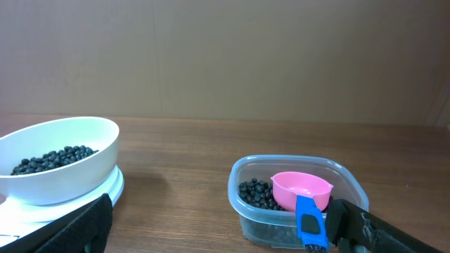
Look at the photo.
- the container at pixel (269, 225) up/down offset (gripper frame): Down by 13.7 cm
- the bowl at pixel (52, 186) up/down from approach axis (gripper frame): Down by 10.4 cm
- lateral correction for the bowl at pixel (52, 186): Left
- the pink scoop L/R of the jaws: Right
